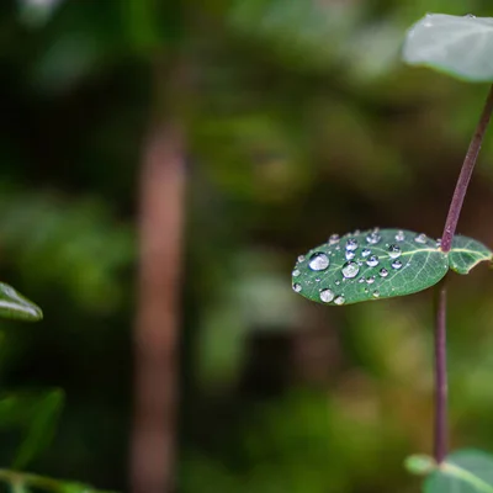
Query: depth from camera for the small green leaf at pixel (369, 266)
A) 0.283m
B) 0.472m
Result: A
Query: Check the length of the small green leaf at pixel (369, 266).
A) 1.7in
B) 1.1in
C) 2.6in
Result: A
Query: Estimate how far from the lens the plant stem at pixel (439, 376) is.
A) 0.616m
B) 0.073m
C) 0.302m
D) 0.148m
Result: C
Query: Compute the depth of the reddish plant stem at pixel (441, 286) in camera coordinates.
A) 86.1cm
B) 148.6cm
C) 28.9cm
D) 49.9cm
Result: C
